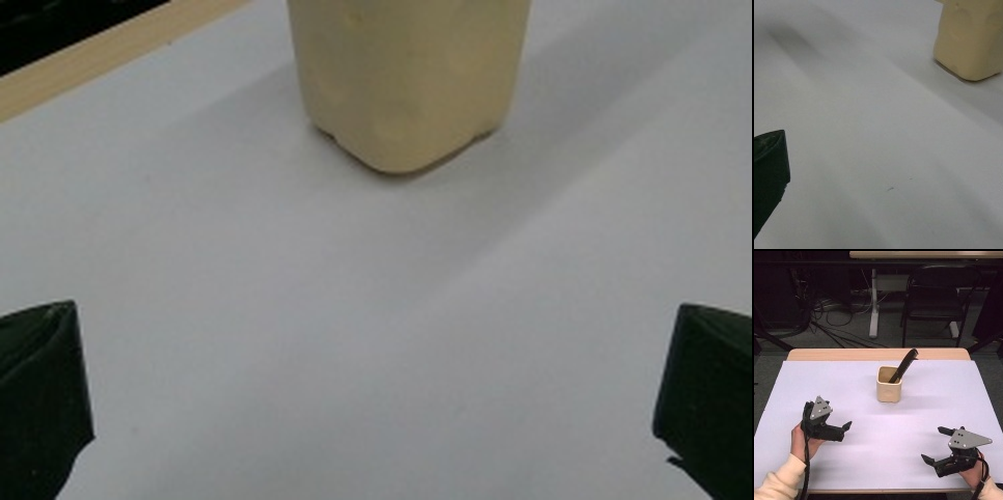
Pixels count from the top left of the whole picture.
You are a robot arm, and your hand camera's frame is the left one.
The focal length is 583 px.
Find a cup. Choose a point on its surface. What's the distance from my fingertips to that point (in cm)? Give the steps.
Where the fingertips would meet: pixel (383, 331), depth ≈ 11.2 cm
Cup: pixel (408, 73), depth ≈ 22.1 cm
Forward = object depth − fingertip depth = 22.1 − 11.2 = 10.9 cm
Right of the fingertips ≈ 1.9 cm
Down from the fingertips ≈ -9.7 cm
Total distance = √(forward² + right² + down²) = √(10.9² + 1.9² + (-9.7)²) = 14.7 cm
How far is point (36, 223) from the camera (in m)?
0.27
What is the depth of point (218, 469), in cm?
19.0
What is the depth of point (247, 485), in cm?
18.5
